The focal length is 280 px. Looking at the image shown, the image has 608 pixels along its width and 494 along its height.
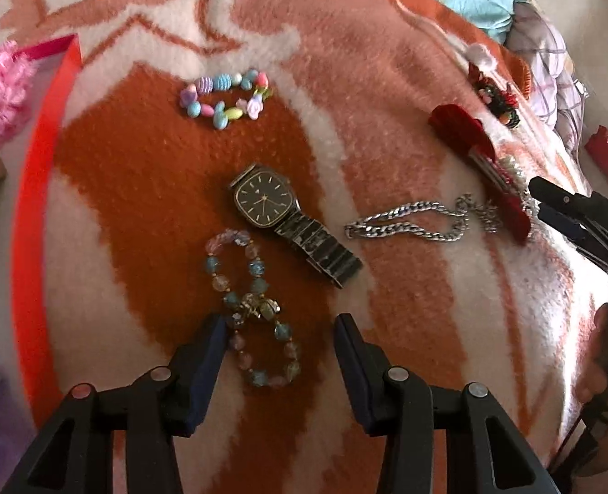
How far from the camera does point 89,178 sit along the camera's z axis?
0.348 ft

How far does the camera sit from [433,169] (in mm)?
177

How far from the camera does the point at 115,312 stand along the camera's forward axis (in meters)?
0.094

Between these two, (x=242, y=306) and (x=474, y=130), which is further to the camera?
(x=474, y=130)

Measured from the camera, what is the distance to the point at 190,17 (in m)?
0.179

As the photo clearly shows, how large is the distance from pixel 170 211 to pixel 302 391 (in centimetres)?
10.3

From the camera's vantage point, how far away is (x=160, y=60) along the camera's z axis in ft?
0.500

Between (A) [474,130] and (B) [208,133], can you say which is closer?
(B) [208,133]

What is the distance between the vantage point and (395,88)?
209 millimetres

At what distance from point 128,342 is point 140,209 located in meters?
0.062

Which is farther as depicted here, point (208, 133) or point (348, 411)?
point (208, 133)

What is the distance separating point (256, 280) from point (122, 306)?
0.062 m

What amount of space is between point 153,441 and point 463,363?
0.137 metres

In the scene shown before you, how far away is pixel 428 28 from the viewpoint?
11.77 inches

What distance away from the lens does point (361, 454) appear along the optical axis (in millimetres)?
99

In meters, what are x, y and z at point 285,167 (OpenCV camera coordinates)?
(-0.010, -0.045, 0.155)

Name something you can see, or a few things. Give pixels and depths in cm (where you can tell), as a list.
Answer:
- pastel bead bracelet (226,96)
- red-rimmed box (39,204)
- black-faced watch (288,218): 14.2 cm
- glass bead bracelet (249,308)
- silver chain (416,223)

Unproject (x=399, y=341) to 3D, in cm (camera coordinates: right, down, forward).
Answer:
(4.6, 4.4, 12.2)
